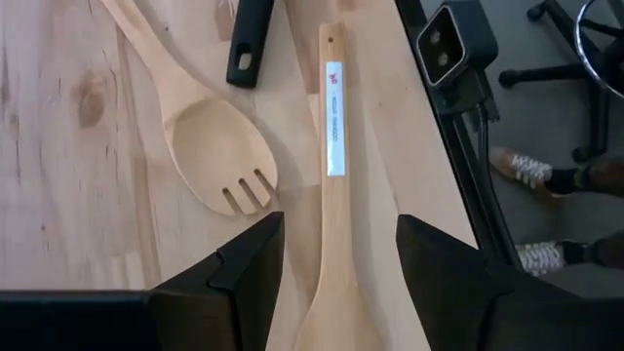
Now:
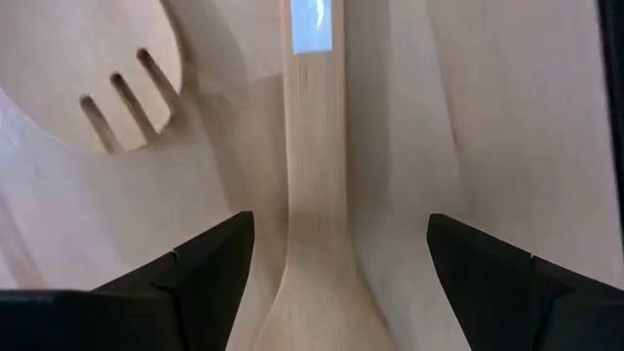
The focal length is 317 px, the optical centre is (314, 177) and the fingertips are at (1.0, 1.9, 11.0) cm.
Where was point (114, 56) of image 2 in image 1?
[242, 170]
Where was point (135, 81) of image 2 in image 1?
[251, 182]
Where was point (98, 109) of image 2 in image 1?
[231, 194]
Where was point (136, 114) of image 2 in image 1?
[251, 197]
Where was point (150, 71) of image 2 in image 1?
[260, 179]
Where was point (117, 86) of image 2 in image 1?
[242, 184]
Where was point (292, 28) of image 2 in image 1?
[328, 164]
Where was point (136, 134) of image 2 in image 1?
[251, 206]
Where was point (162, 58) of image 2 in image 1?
[267, 174]
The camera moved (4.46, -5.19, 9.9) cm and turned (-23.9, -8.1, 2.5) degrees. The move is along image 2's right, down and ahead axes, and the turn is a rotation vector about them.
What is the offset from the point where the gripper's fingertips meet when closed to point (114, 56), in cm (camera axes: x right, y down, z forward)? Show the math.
In image 1: (242, 170)
Lens distortion: small
Corrected for the turn = (242, 170) rotated by (23.9, 8.1, -2.5) degrees = (280, 32)
Parallax in x = 280 - 114 = 166 px
Pixels from centre = 280 - 314 = -34 px
Depth = (focal length · move right - pixels from centre · move ahead) / parallax = (317 · 4.46 - (-34) · 9.9) / 166 = (1413.82 - (-336.6)) / 166 = 1750.42 / 166 = 10.5 cm
Right of the camera = (x - centre x) · depth / focal length = (114 - 314) · 10.5 / 317 = -6.6 cm
Down from the camera = (y - centre y) · depth / focal length = (56 - 177) · 10.5 / 317 = -4.0 cm
From the fingertips = (right, down, depth) - fingertips = (-6.6, -4.0, 10.5) - (1.0, 1.9, 11.0) = (-7.6, -5.9, -0.5) cm
Between the fingers? no
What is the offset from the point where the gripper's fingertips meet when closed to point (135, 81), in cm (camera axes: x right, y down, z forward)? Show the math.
In image 1: (251, 182)
Lens distortion: small
Corrected for the turn = (251, 182) rotated by (23.9, 8.1, -2.5) degrees = (291, 46)
Parallax in x = 291 - 135 = 156 px
Pixels from centre = 291 - 314 = -23 px
Depth = (focal length · move right - pixels from centre · move ahead) / parallax = (317 · 4.46 - (-23) · 9.9) / 156 = (1413.82 - (-227.7)) / 156 = 1641.52 / 156 = 10.5 cm
Right of the camera = (x - centre x) · depth / focal length = (135 - 314) · 10.5 / 317 = -5.9 cm
Down from the camera = (y - centre y) · depth / focal length = (81 - 177) · 10.5 / 317 = -3.2 cm
From the fingertips = (right, down, depth) - fingertips = (-5.9, -3.2, 10.5) - (1.0, 1.9, 11.0) = (-6.9, -5.1, -0.5) cm
Between the fingers? no
